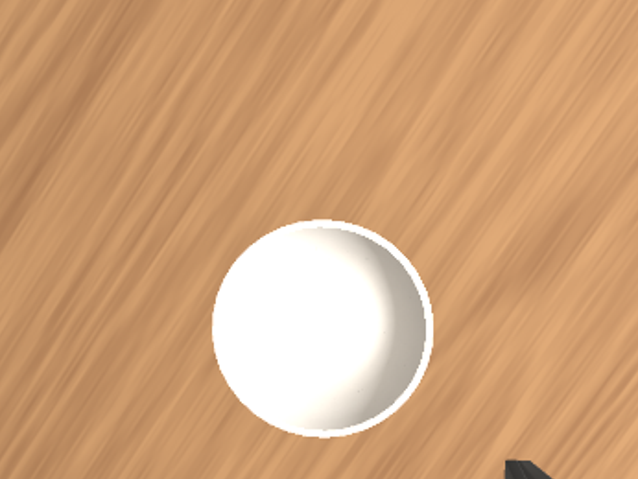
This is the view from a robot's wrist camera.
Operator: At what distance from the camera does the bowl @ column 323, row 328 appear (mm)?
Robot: 345
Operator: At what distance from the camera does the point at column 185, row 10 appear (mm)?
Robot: 335
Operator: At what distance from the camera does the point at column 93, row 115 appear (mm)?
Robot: 342
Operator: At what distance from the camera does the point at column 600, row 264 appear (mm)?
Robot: 341
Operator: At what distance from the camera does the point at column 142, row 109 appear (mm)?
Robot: 341
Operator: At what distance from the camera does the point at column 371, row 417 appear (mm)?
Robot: 328
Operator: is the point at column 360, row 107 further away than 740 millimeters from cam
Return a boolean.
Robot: false
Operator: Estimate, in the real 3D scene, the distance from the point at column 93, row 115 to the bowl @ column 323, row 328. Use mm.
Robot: 144
